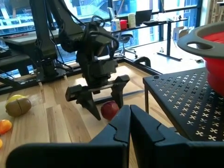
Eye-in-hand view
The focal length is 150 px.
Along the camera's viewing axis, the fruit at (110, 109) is 14.9 inches out.
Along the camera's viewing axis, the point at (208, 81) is 8.2 inches out.
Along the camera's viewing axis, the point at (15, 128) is 16.4 inches out.
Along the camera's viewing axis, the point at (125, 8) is 147.9 inches out.
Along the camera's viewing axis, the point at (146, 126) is 2.8 inches out.
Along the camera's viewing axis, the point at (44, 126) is 16.1 inches out.
